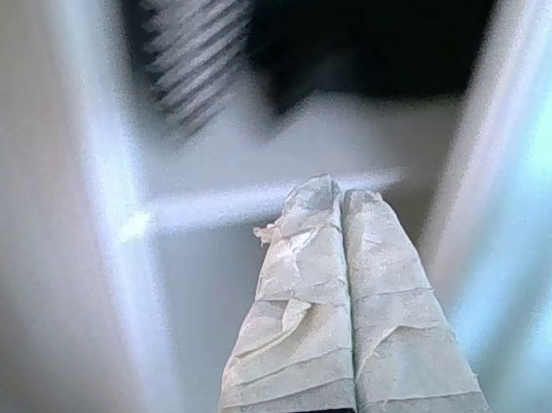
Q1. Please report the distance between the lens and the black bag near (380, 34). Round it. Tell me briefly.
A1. 0.69 m or so.

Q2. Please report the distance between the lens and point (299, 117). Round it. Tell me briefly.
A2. 0.68 m or so.

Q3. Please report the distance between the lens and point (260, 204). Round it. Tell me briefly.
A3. 0.59 m or so.

